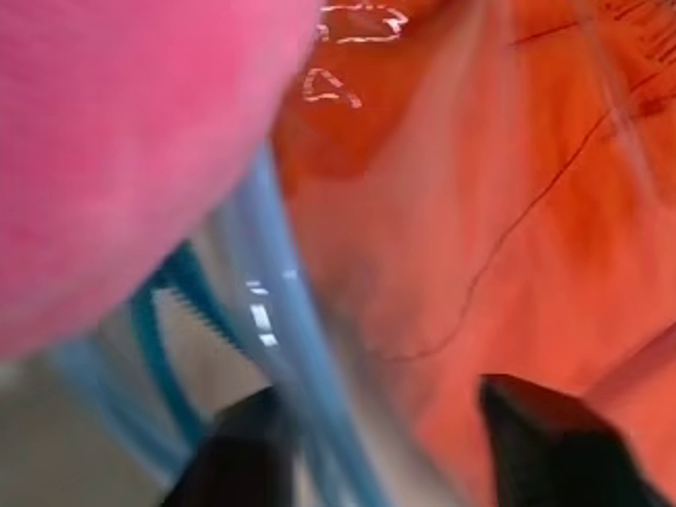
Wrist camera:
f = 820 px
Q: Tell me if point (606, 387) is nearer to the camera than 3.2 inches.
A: no
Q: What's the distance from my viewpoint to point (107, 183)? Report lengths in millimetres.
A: The depth is 64 millimetres.
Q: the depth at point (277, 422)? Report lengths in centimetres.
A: That's 8.1 centimetres.
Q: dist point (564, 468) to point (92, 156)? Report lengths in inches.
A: I get 1.9 inches.
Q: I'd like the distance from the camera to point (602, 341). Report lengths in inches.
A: 6.7 inches from the camera.
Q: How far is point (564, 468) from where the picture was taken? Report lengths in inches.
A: It's roughly 2.8 inches from the lens.
